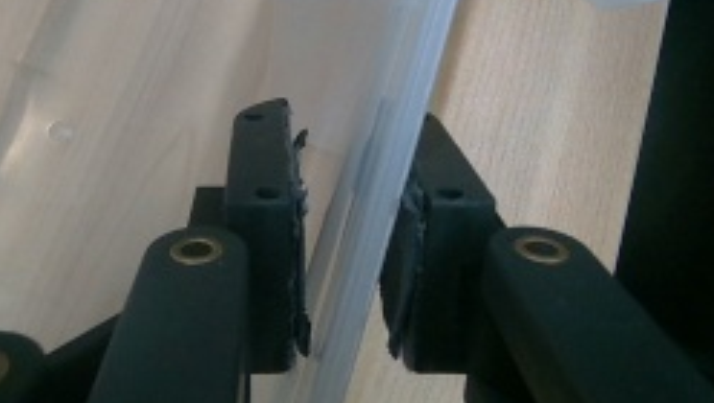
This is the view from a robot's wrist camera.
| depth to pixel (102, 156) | 0.166 m |
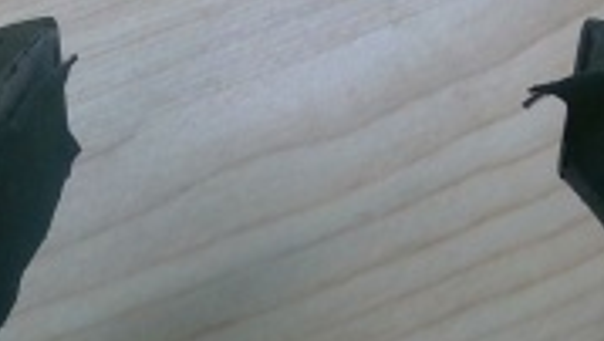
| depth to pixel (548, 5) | 0.176 m |
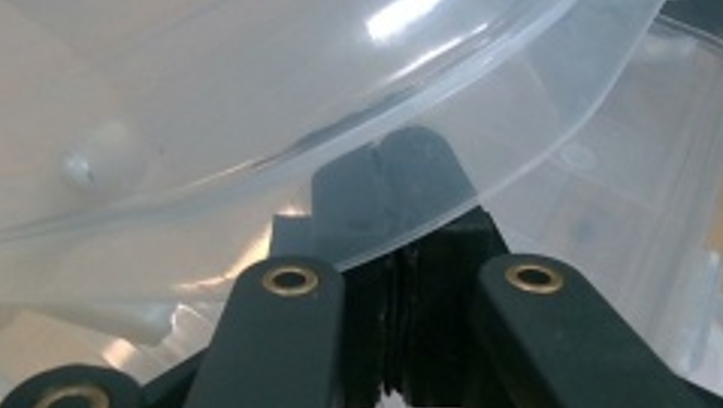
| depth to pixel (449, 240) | 0.088 m |
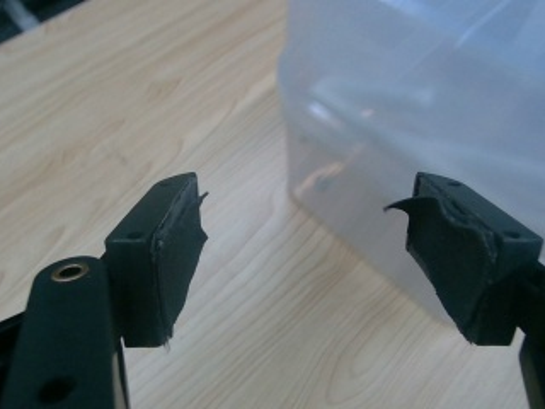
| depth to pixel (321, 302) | 0.252 m |
